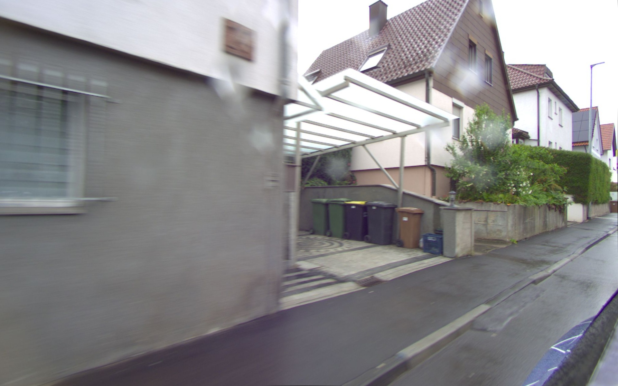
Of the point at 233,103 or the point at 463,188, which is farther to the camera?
the point at 463,188

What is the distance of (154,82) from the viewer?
274cm

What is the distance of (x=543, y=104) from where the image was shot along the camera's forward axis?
2068 centimetres

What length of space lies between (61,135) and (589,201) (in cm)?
2174

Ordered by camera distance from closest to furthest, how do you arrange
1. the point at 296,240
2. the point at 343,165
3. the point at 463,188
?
the point at 296,240, the point at 463,188, the point at 343,165

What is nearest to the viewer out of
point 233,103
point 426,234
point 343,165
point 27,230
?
point 27,230

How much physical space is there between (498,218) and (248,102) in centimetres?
888

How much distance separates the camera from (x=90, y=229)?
2.41 metres

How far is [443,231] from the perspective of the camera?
6933 mm

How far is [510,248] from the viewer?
26.2 ft

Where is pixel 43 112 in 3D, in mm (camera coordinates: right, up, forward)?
(-1937, 547, 2373)

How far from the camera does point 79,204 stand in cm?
243

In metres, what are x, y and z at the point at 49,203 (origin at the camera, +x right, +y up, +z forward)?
(-1.89, -0.10, 2.37)

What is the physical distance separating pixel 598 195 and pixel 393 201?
1650cm

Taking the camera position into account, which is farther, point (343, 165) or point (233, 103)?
point (343, 165)

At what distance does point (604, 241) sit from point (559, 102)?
16722 millimetres

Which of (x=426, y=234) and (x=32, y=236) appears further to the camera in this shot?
(x=426, y=234)

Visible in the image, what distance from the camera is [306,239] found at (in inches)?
336

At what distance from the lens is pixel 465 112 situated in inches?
474

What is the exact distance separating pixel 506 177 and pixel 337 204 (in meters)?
5.64

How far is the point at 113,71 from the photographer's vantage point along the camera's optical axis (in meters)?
2.52

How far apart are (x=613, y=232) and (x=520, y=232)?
6.13 meters

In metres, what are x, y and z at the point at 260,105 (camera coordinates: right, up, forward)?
(-0.48, 0.88, 3.46)
